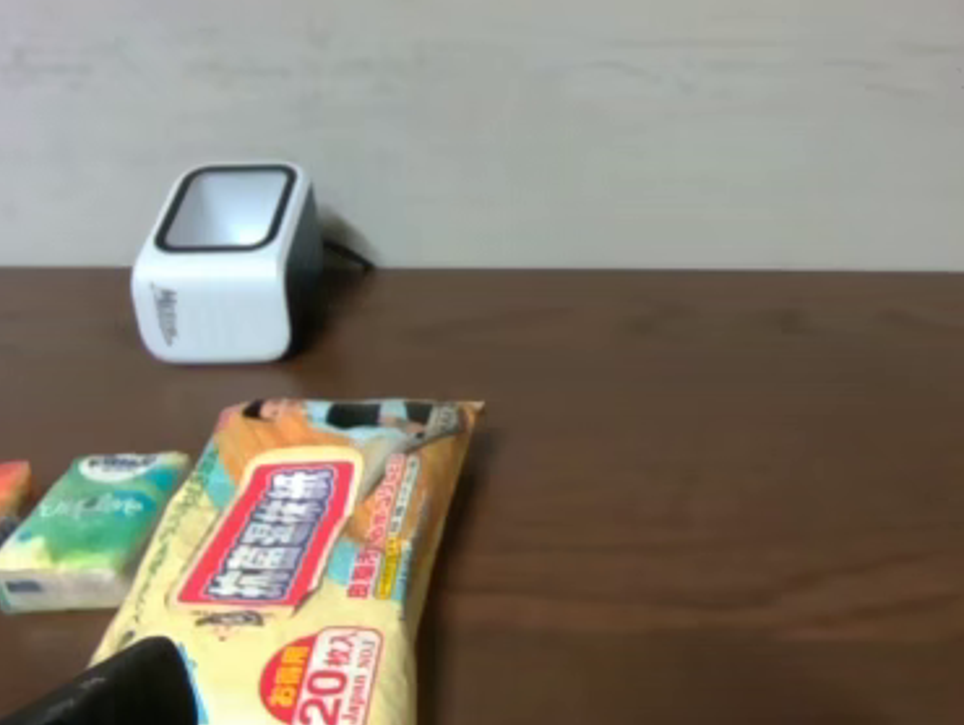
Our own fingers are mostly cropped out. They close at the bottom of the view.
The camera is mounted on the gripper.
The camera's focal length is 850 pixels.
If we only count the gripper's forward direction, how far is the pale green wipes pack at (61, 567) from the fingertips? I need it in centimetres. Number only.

18.5

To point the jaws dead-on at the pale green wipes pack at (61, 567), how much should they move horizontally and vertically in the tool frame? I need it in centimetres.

left: 20.5; down: 11.6

